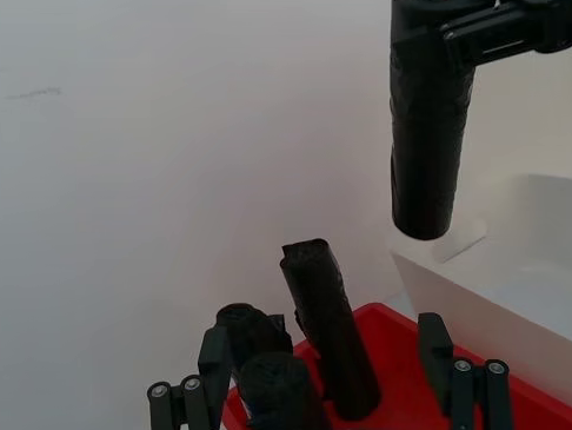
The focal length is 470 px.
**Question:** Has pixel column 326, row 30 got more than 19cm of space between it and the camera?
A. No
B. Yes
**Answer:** B

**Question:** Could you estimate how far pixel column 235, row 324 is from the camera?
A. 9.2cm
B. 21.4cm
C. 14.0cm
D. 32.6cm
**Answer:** D

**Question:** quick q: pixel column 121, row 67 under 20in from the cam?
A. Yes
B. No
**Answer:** A

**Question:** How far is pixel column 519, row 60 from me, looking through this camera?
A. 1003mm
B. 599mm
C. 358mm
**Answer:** B

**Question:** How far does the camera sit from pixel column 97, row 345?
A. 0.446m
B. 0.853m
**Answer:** A

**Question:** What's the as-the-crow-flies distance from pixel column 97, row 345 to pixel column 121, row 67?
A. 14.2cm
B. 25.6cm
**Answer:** B

